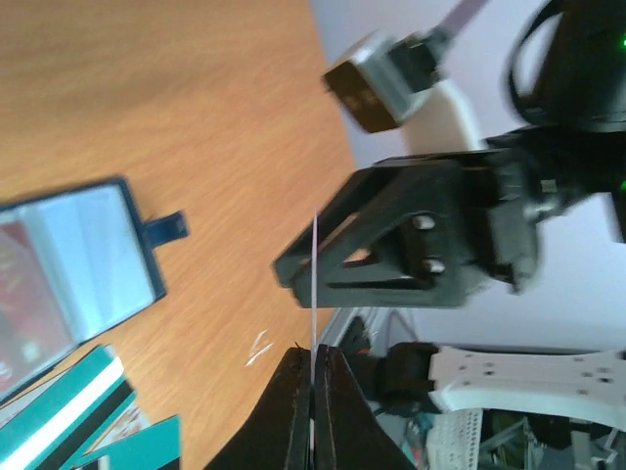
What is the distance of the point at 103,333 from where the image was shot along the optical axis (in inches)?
10.93

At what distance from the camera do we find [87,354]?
26.6 centimetres

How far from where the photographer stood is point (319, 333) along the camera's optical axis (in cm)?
53.4

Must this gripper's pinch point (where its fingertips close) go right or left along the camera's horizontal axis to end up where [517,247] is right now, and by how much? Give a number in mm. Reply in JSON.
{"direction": "right", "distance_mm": 88}

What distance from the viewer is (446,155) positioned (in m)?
0.181

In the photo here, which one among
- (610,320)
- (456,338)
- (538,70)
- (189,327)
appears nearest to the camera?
(538,70)

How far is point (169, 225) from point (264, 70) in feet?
0.844

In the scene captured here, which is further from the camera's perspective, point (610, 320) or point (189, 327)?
point (610, 320)

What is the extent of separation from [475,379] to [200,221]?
1.140 ft

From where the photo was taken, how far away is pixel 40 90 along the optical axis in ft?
0.832

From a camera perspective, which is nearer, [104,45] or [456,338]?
[104,45]

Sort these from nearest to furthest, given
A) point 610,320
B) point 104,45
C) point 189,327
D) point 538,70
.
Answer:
1. point 538,70
2. point 104,45
3. point 189,327
4. point 610,320

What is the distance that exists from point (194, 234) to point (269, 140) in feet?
0.549

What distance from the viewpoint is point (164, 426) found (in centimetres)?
31.4

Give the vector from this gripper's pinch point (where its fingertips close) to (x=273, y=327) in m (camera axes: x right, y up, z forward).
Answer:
(-0.043, -0.077, 0.350)

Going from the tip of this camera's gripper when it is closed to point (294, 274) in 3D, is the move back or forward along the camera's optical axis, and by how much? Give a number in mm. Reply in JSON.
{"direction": "forward", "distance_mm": 76}

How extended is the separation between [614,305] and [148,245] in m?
0.733

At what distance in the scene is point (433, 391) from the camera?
444 millimetres

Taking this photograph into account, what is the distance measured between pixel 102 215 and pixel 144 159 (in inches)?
2.59

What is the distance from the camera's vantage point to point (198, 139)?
1.208ft

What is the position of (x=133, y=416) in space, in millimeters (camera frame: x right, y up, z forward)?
(-135, -141, 291)

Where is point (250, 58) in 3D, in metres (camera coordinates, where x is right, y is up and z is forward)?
(-0.069, 0.203, 0.445)

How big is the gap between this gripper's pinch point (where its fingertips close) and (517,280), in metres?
0.114

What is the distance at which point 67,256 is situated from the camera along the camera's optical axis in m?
0.251

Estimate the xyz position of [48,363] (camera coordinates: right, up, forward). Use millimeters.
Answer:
(-159, -80, 230)

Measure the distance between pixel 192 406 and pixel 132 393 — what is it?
0.065 meters
